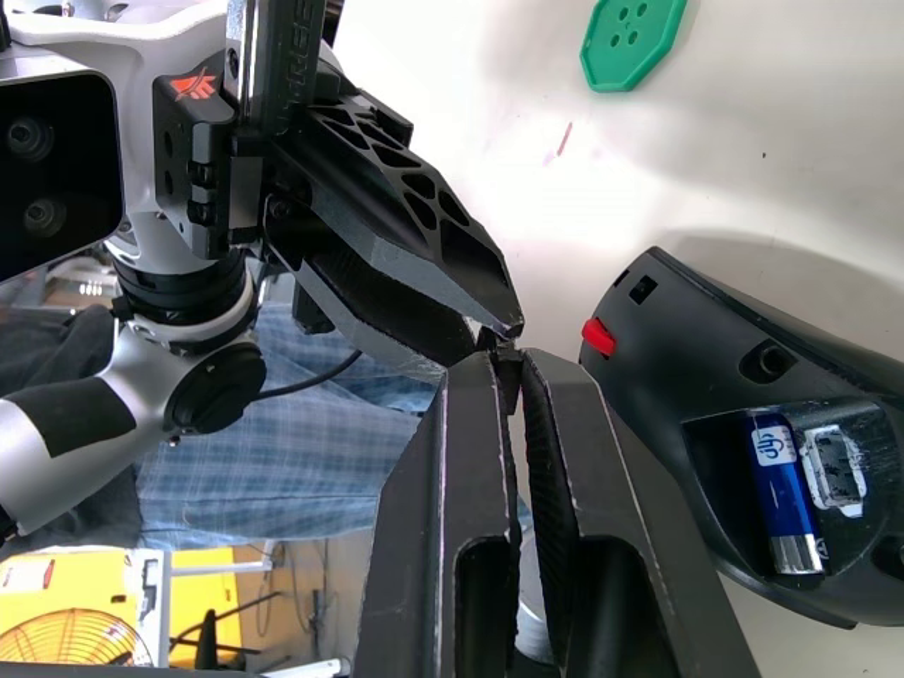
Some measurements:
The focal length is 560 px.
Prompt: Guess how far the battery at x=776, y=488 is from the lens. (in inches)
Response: 4.8

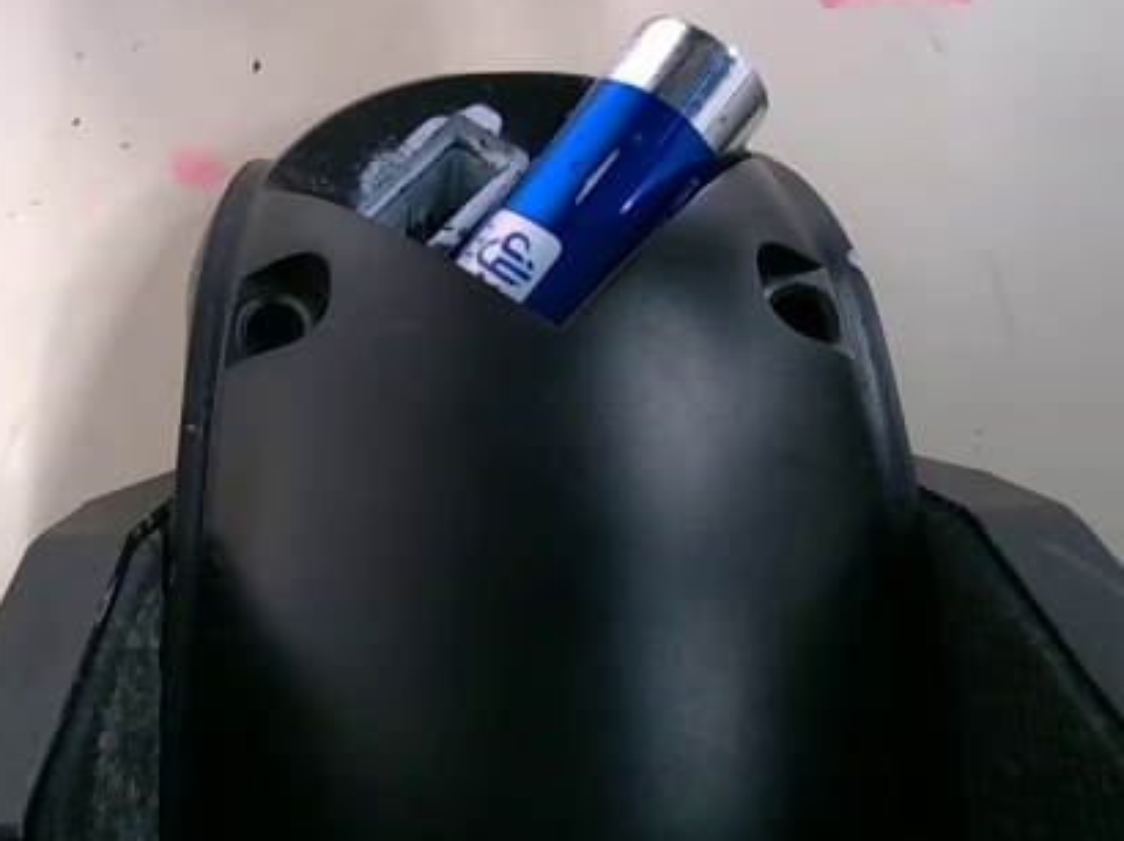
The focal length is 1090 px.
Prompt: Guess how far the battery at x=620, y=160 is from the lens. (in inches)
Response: 3.5

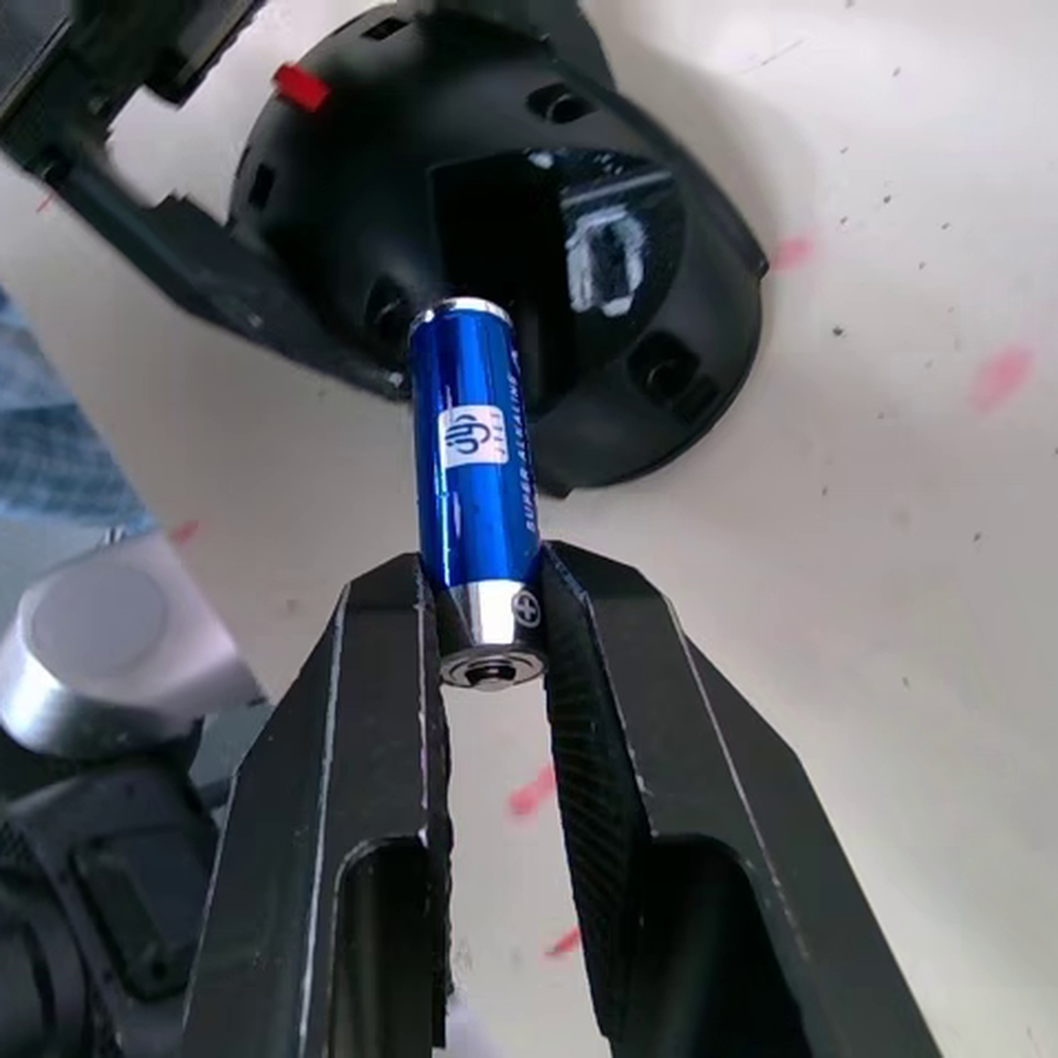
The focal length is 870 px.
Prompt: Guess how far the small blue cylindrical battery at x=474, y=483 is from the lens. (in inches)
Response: 4.0

